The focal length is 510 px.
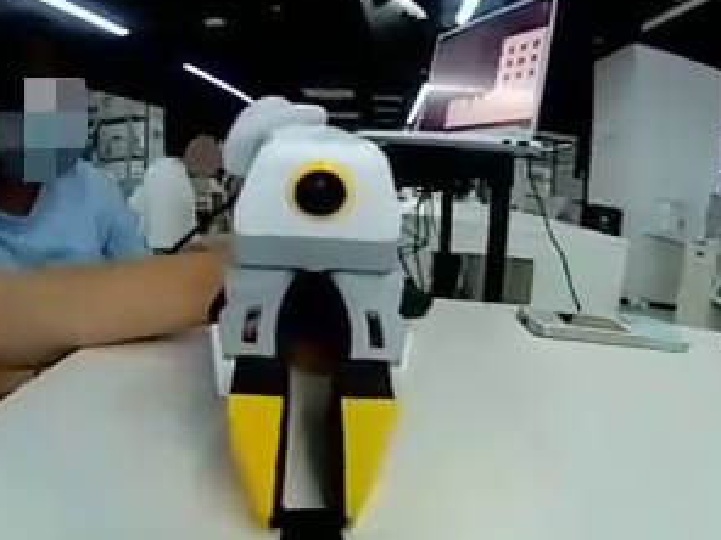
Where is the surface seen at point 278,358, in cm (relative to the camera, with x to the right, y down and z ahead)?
(-3.2, 3.5, 19.8)

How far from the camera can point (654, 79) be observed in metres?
4.050

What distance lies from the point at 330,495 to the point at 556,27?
69.5 centimetres

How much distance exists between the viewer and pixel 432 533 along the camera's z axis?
155 millimetres

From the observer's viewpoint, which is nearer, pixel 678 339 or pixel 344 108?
pixel 678 339

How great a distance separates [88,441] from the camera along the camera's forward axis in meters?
0.202

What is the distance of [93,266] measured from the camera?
346 millimetres

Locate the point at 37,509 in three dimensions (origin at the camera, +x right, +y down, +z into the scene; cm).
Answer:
(-12.1, 8.3, 14.6)

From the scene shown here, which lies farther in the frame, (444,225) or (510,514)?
(444,225)

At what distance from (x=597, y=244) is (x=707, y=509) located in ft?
6.244

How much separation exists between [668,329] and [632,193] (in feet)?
14.696

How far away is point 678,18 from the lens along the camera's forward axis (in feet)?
11.204

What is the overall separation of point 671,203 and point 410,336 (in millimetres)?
4515

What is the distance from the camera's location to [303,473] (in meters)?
0.181

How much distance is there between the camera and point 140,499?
0.162 metres

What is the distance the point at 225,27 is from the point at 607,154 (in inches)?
161.75

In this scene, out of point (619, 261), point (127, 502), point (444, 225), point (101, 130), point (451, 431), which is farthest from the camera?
point (101, 130)

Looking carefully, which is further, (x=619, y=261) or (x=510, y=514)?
(x=619, y=261)

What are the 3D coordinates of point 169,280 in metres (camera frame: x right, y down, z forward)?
(-0.134, 0.004, 0.345)

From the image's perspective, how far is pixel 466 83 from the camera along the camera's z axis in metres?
0.820

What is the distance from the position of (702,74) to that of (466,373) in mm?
5236

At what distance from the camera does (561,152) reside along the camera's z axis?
5.280 m

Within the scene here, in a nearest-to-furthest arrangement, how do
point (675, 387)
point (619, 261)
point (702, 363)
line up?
1. point (675, 387)
2. point (702, 363)
3. point (619, 261)
